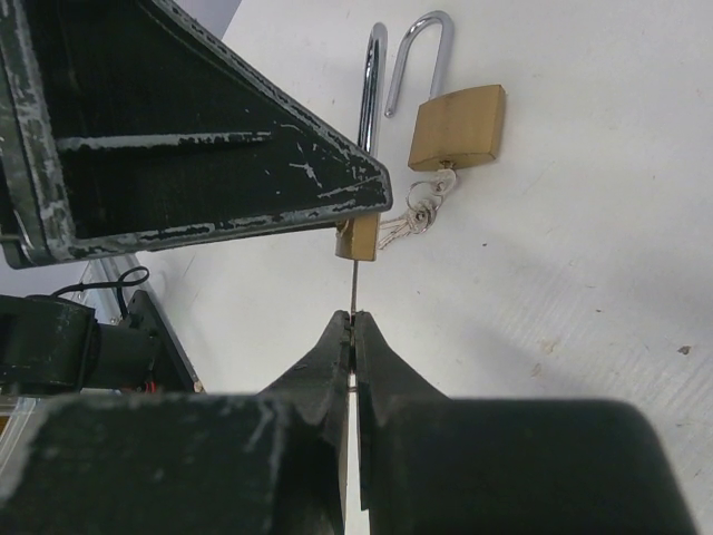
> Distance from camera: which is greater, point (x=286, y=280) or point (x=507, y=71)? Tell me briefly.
Looking at point (x=286, y=280) and point (x=507, y=71), the one further back is point (x=286, y=280).
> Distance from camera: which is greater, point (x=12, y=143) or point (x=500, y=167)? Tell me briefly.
Looking at point (x=12, y=143) and point (x=500, y=167), the one further back is point (x=500, y=167).
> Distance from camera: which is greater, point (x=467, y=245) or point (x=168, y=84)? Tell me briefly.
Looking at point (x=467, y=245) and point (x=168, y=84), the one further back is point (x=467, y=245).
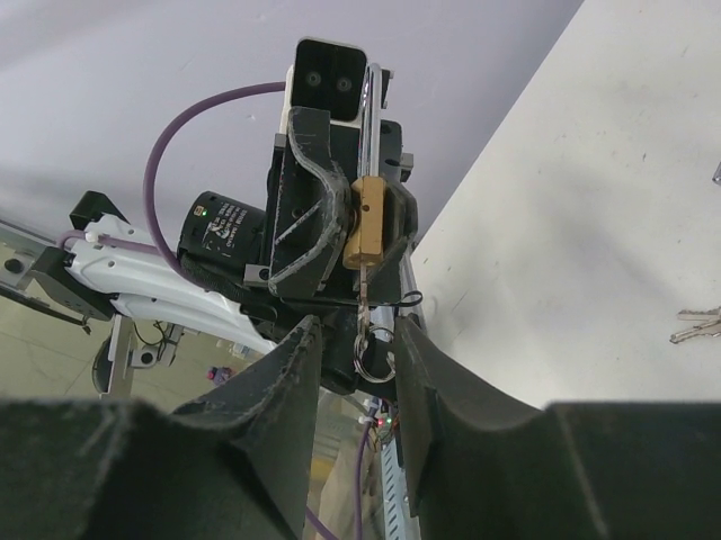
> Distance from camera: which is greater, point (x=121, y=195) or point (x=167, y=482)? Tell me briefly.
Looking at point (x=121, y=195) and point (x=167, y=482), the one further back is point (x=121, y=195).
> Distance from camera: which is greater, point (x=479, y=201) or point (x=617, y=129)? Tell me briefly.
Looking at point (x=479, y=201) and point (x=617, y=129), the one further back is point (x=479, y=201).
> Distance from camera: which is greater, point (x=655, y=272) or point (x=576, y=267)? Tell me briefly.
Looking at point (x=655, y=272) and point (x=576, y=267), the one further back is point (x=576, y=267).
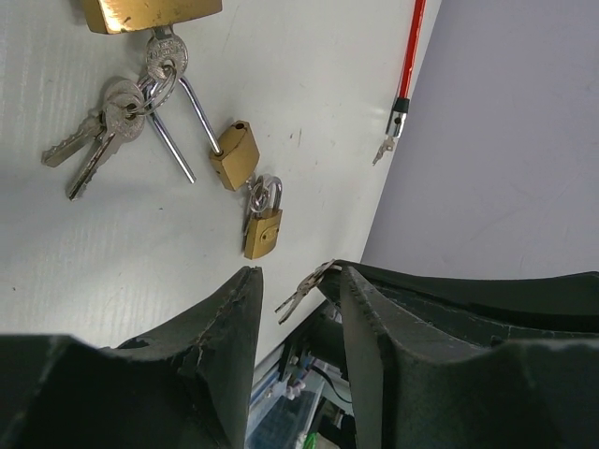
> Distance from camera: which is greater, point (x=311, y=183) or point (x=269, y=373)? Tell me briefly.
Looking at point (x=311, y=183) and point (x=269, y=373), the one further back is point (x=269, y=373).
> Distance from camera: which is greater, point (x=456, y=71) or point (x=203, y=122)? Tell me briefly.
Looking at point (x=456, y=71) and point (x=203, y=122), the one further back is point (x=456, y=71).
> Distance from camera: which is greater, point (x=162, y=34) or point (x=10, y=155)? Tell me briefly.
Looking at point (x=162, y=34) and point (x=10, y=155), the one further back is point (x=162, y=34).
